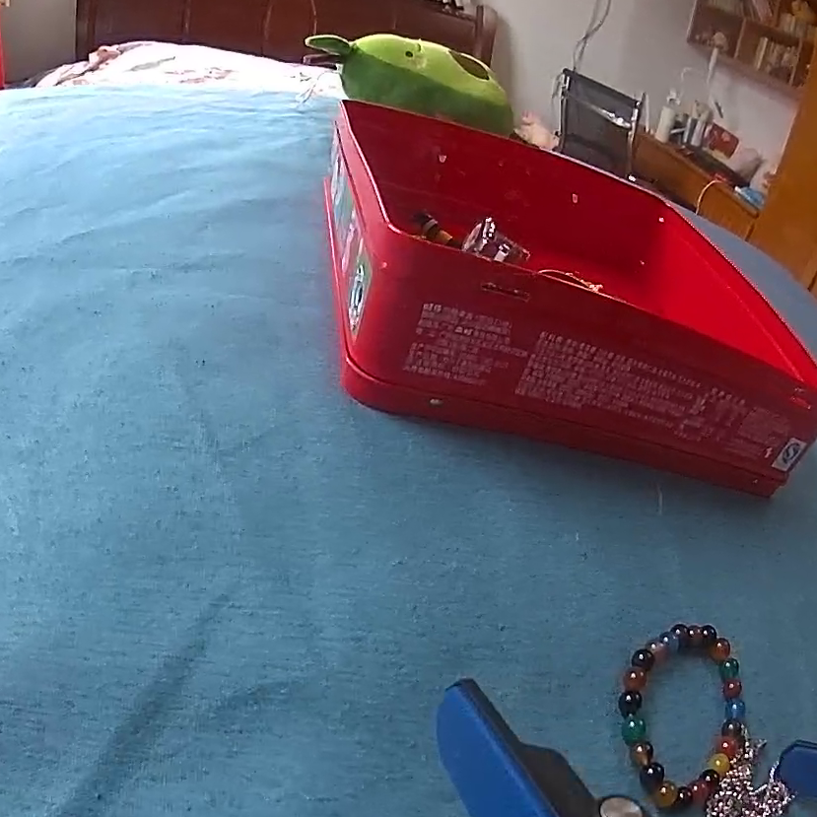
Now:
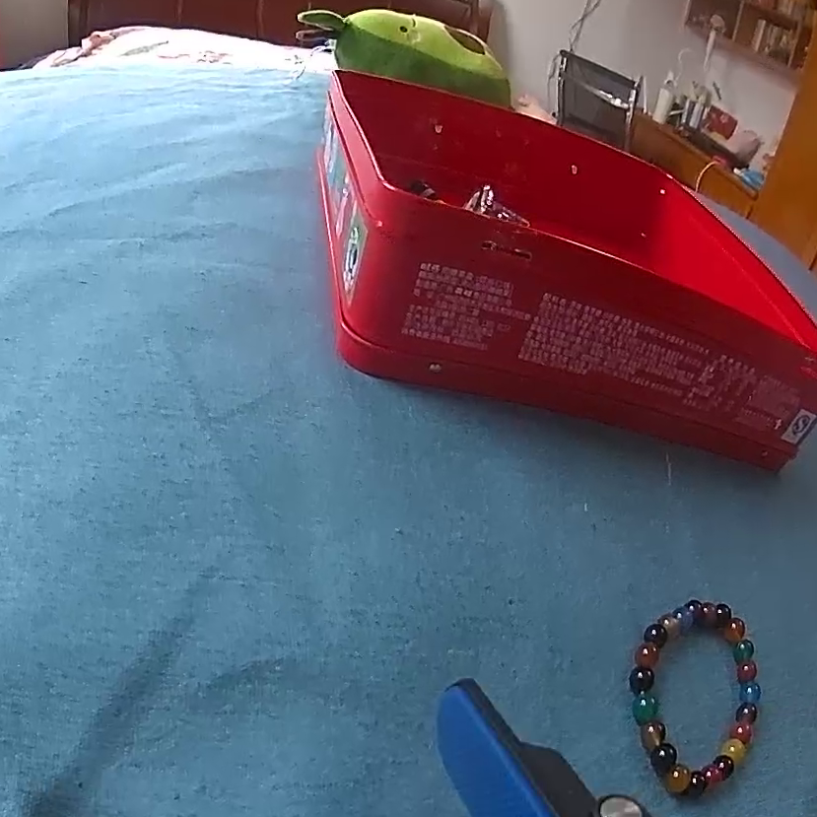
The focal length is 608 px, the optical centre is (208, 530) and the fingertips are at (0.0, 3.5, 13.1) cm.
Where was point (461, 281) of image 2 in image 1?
[462, 320]
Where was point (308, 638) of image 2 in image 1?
[310, 663]
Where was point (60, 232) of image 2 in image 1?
[72, 260]
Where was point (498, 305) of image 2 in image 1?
[496, 342]
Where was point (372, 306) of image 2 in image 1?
[376, 343]
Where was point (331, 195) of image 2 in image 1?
[337, 229]
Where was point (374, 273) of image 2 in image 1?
[379, 312]
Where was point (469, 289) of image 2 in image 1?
[469, 328]
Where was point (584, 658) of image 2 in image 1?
[571, 681]
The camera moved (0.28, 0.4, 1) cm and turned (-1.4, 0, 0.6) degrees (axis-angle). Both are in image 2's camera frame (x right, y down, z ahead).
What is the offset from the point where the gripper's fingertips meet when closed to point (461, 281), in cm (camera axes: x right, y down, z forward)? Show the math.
Same point in image 1: (462, 320)
Lens distortion: too large to triangulate
Depth ≈ 16.7 cm
Right of the camera ≈ 7.9 cm
Down from the camera ≈ -7.8 cm
From the fingertips = (right, down, depth) − fingertips = (7.9, -7.8, 16.7) − (0.0, 3.5, 13.1) = (7.9, -11.3, 3.6) cm
Between the fingers? no
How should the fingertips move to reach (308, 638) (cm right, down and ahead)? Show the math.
Same point in image 1: (310, 663)
Lens distortion: small
With the camera's turn undone = (310, 663) rotated by (1.4, 0, -0.6) degrees = (311, 646)
Shift in y = 646 − 638 = 8 px, too small to triangulate
Depth ≈ 14.1 cm
Right of the camera = (x − centre x) × depth ÷ focal length = (308 − 208) × 14.1 ÷ 608 = 2.3 cm
Down from the camera = (y − centre y) × depth ÷ focal length = (638 − 530) × 14.1 ÷ 608 = 2.5 cm
From the fingertips = (right, down, depth) − fingertips = (2.3, 2.5, 14.1) − (0.0, 3.5, 13.1) = (2.3, -1.0, 1.0) cm
Between the fingers? maybe
